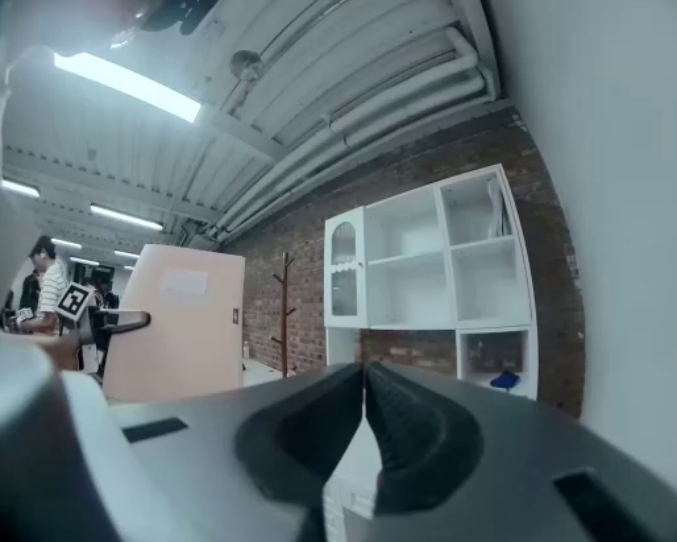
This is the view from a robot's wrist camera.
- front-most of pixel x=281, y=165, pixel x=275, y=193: pixel x=281, y=165
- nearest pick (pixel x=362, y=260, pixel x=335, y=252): pixel x=362, y=260
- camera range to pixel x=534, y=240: 0.713 metres
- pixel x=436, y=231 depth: 1.006 metres
